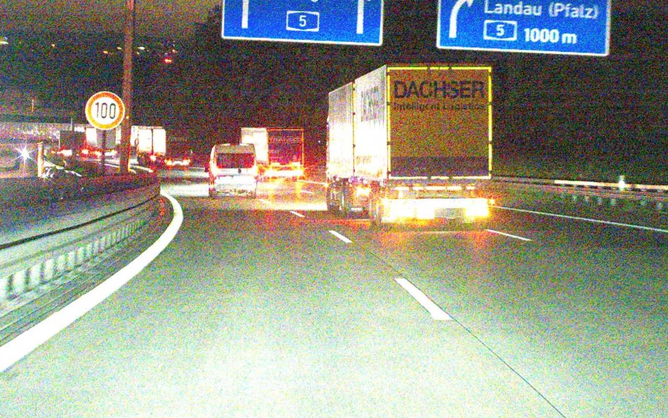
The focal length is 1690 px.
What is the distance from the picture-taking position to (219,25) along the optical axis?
54.7 m

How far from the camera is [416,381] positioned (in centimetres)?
1214

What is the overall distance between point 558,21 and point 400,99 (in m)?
17.7

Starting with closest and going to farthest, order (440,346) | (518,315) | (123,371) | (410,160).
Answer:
(123,371) < (440,346) < (518,315) < (410,160)

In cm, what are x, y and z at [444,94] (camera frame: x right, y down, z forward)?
(255, -263, 3903)

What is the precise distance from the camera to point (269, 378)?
12.3 meters

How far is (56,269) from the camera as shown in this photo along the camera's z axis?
2215cm

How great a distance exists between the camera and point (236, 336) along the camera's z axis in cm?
1548

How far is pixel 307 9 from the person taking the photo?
5484 cm

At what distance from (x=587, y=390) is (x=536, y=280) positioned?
1119cm

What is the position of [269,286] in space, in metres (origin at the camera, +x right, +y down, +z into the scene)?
(-0.84, 1.00, 21.88)

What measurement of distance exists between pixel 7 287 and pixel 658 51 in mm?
58325

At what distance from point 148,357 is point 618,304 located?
689cm

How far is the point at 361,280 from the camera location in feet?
75.4

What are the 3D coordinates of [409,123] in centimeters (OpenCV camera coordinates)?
(173, -194, 3869)

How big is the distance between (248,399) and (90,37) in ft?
73.9

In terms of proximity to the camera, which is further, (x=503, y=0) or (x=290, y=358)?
(x=503, y=0)

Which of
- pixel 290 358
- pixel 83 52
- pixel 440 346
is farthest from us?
pixel 83 52

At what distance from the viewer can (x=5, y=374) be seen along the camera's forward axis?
41.4 feet

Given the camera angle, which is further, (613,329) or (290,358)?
(613,329)

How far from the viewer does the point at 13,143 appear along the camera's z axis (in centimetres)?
5960

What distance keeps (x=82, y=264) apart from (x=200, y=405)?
1489cm
